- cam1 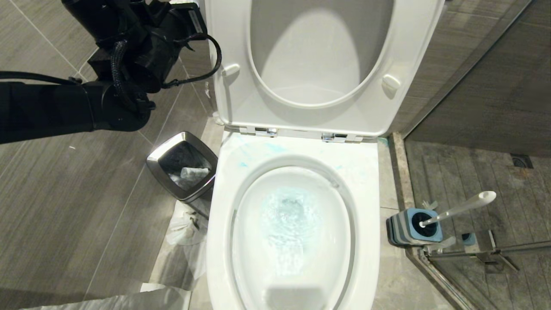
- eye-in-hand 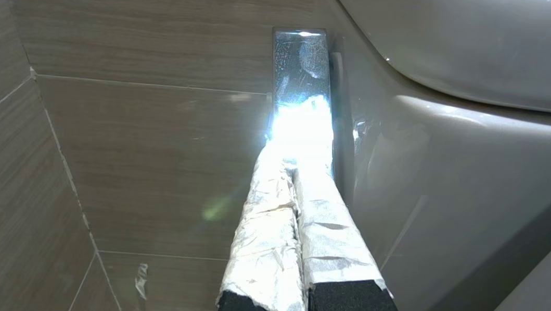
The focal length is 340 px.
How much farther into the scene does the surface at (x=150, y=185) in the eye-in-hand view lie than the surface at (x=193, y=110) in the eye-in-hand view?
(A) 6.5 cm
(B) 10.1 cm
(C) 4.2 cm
A
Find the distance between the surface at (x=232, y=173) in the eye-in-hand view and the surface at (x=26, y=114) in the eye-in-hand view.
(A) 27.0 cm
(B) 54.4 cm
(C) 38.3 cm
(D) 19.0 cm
A
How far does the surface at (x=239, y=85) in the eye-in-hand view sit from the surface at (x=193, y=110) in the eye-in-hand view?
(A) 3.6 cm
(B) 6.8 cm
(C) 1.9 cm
B
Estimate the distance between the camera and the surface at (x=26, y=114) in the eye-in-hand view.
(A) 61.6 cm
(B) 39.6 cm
B
